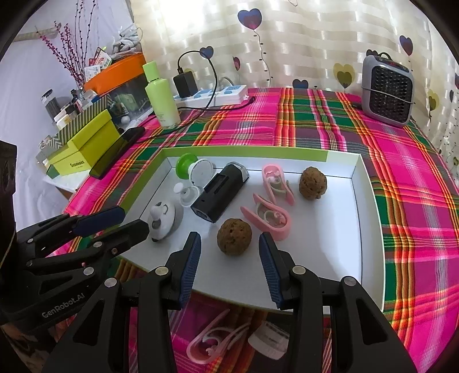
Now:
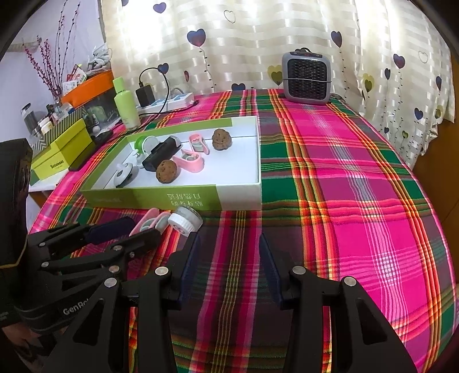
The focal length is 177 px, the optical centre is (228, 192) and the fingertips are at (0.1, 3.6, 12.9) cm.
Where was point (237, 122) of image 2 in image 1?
[333, 157]
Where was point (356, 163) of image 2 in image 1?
[442, 233]
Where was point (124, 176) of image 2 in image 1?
[165, 229]
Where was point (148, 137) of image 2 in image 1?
[198, 160]
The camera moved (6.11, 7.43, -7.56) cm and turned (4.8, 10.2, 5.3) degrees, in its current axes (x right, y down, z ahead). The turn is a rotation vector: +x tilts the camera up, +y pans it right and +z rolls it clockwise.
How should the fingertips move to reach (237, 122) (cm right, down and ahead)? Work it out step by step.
Match in image 1: (333, 157)
Lens distortion: too large to triangulate
Depth ~ 24.7 cm
Right of the camera ~ 1.4 cm
Down from the camera ~ -10.4 cm
From the fingertips = (right, down, depth) - fingertips = (1.4, -10.4, 24.7) - (0.1, 3.6, 12.9) = (1.3, -14.0, 11.8) cm
If I closed now, would that point be between the fingertips? no
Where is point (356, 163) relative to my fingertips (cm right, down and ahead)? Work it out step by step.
Match in image 1: (442, 233)
Lens distortion: too large to triangulate
Depth ~ 19.2 cm
Right of the camera ~ 17.5 cm
Down from the camera ~ -4.0 cm
From the fingertips = (right, down, depth) - fingertips = (17.5, -4.0, 19.2) - (0.1, 3.6, 12.9) = (17.4, -7.6, 6.3) cm
If I closed now, would that point be between the fingertips? no
